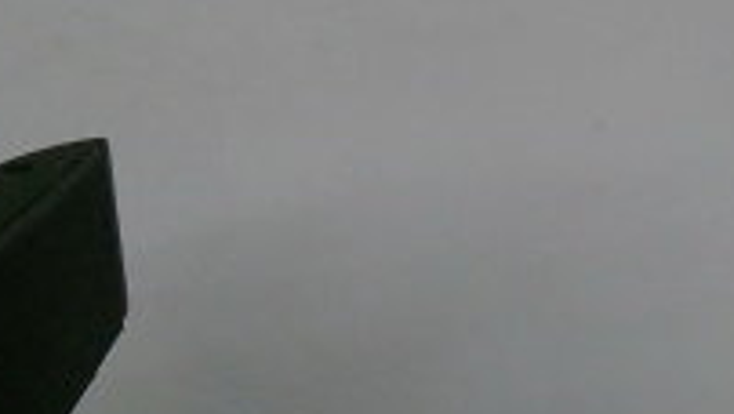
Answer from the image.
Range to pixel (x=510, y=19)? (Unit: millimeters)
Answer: 215 millimetres.
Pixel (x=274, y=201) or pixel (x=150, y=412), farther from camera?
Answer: Pixel (x=274, y=201).
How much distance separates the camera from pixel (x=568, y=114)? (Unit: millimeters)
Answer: 199 millimetres.
